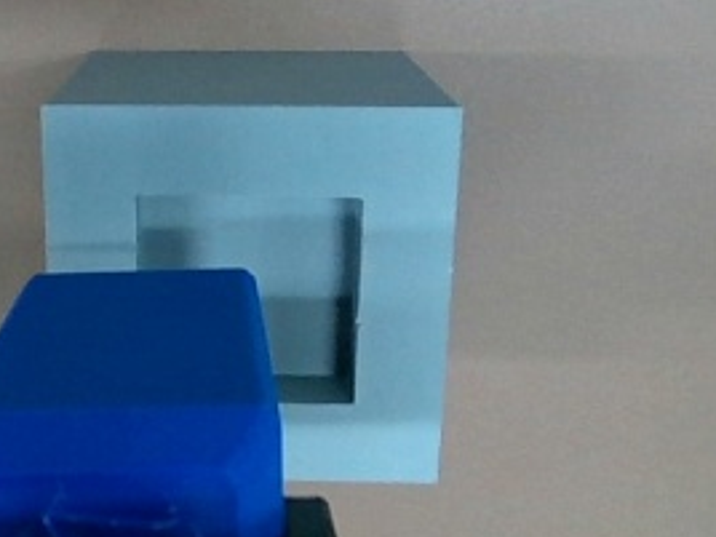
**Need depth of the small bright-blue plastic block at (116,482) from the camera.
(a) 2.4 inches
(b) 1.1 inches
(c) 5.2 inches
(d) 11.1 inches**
c

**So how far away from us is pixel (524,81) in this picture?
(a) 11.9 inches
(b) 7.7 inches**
a

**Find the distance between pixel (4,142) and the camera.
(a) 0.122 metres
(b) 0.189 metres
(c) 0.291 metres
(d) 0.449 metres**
c

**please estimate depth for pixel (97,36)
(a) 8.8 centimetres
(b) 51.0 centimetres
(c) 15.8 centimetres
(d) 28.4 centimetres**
d

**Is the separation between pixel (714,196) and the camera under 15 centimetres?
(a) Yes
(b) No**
b

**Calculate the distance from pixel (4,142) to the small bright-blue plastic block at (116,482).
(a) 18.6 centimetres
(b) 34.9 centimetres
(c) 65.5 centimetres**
a

